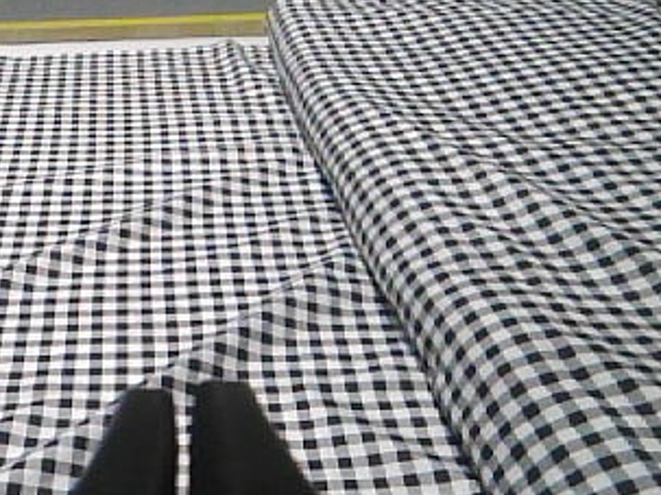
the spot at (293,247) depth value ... 101.5 centimeters.
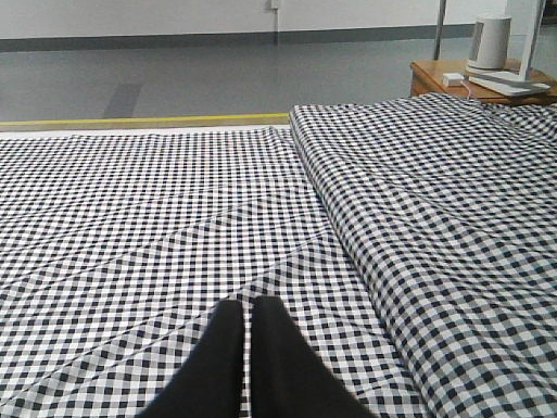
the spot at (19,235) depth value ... 100.4 centimeters.
